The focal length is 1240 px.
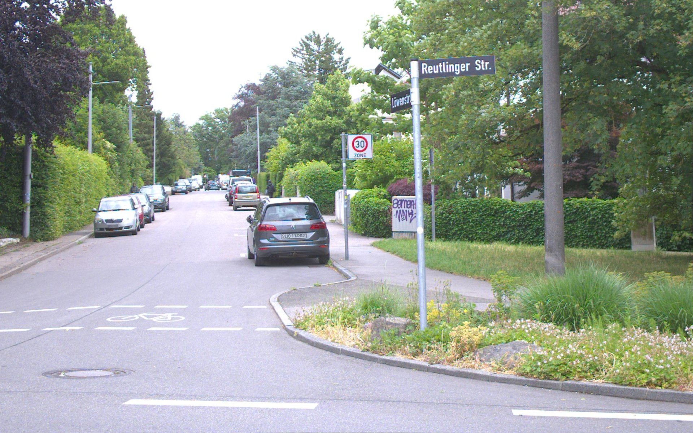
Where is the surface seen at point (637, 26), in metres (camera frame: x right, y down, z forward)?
(5.51, -3.47, 23.29)

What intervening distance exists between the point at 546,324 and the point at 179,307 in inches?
302

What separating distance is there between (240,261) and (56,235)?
14.9m

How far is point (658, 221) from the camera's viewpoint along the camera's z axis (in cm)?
3156

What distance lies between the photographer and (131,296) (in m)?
21.7

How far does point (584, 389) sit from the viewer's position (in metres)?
10.5

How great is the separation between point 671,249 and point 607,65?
29.9 feet

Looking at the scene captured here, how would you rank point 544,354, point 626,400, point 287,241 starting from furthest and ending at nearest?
point 287,241 → point 544,354 → point 626,400

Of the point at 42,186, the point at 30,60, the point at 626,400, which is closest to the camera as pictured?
the point at 626,400

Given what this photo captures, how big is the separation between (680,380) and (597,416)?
3.49 ft

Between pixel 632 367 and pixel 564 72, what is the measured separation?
12.4 m

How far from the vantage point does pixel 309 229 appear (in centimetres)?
2817

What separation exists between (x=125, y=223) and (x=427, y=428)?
130 feet

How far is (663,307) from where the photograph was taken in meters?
13.9

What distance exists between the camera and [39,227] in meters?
43.6

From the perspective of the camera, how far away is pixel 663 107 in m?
22.5

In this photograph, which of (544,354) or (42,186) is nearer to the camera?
(544,354)

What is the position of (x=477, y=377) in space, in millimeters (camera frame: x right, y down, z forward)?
(1222, 1505, 11338)

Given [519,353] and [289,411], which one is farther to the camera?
[519,353]

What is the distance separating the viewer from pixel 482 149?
2472cm

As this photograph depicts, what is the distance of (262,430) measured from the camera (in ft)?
28.6

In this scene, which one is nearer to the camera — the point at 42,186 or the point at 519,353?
the point at 519,353

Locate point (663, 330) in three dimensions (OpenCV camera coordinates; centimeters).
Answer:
(304, 112, 1177)
